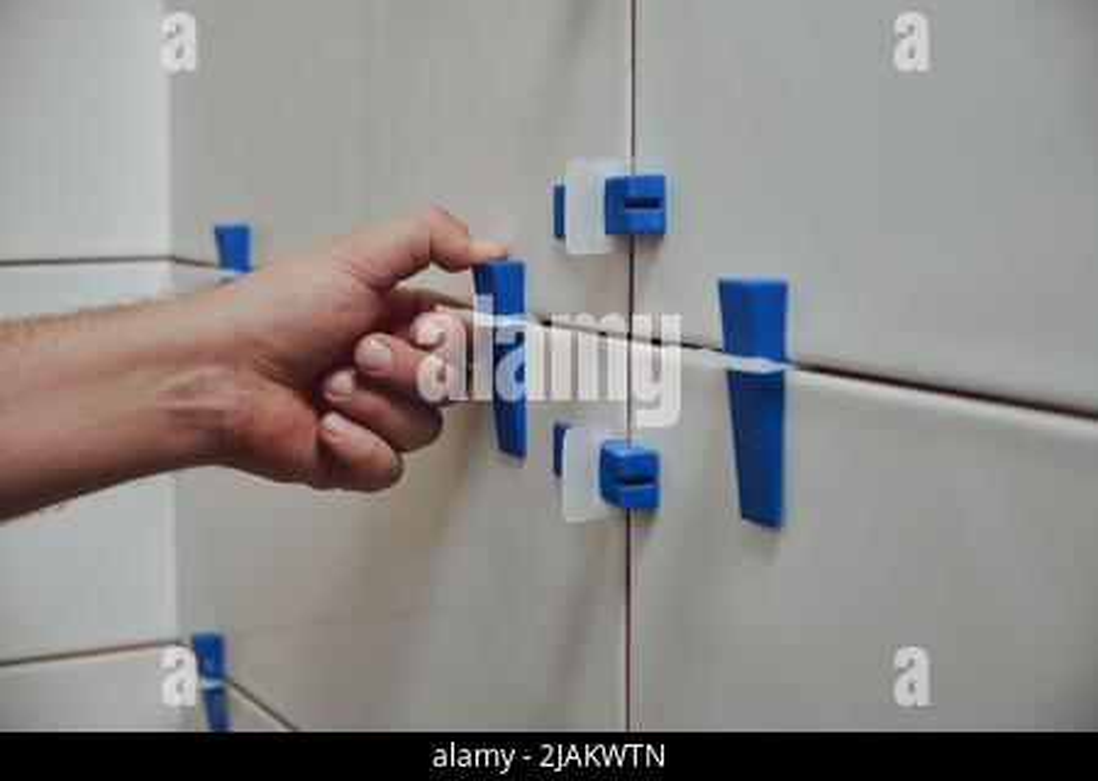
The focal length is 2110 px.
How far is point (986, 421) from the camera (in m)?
0.633
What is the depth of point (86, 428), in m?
0.838
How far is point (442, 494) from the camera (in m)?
0.884
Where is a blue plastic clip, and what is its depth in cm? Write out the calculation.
Position in the image: (757, 391)
Endpoints: (752, 279), (762, 523)
Span in the image = √((762 - 752)² + (523 - 279)²) = 244 px
Physical span ≈ 8.0 cm
Distance = focal length × physical span / span in the image = 2110 × 8.0 / 244 = 69.2 cm
